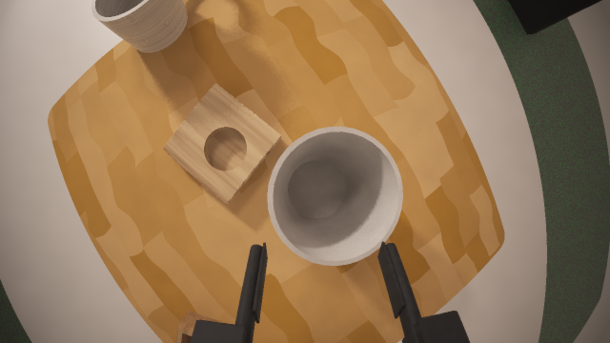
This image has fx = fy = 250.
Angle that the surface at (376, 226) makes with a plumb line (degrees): 9
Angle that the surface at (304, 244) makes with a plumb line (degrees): 9
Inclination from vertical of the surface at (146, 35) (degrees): 4
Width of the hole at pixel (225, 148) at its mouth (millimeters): 35
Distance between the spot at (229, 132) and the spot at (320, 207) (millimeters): 100
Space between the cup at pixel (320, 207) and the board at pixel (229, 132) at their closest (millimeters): 20
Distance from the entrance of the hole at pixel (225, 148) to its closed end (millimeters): 13
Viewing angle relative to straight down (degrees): 7
